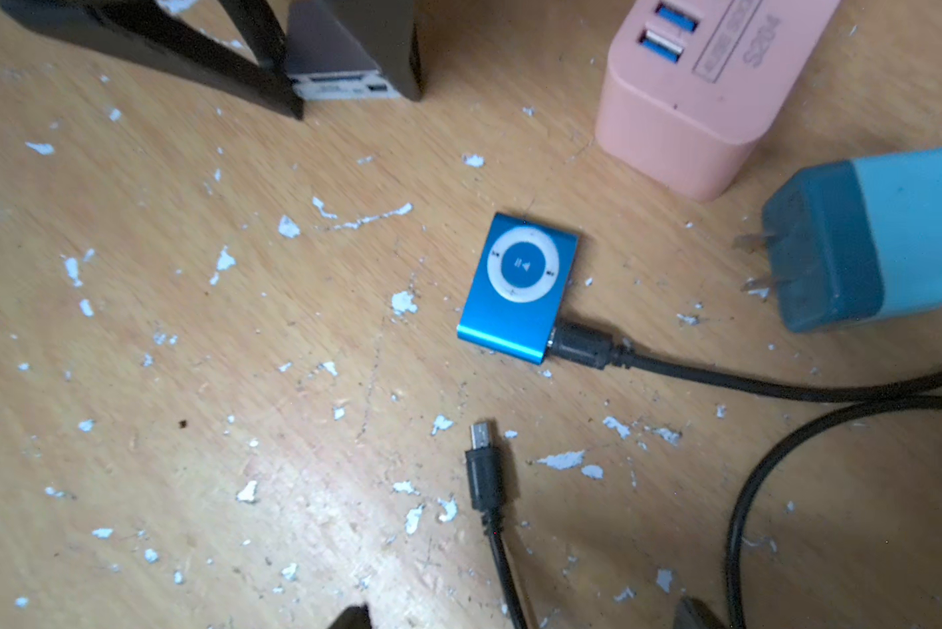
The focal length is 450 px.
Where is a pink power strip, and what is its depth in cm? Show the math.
Location: (713, 45)
Endpoints: (631, 10), (786, 96)
Span in the image = √((786 − 631)² + (96 − 10)²) = 177 px
Physical span ≈ 4.8 cm
Distance from the camera = focal length × physical span ÷ span in the image = 450 × 4.8 ÷ 177 = 12.2 cm
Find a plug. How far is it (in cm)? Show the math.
Location: (877, 236)
Endpoints: (864, 157), (891, 316)
Span in the image = √((891 − 864)² + (316 − 157)²) = 161 px
Physical span ≈ 4.0 cm
Distance from the camera = focal length × physical span ÷ span in the image = 450 × 4.0 ÷ 161 = 11.2 cm
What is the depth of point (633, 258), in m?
0.149
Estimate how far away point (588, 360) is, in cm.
13.6
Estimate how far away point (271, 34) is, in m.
0.146
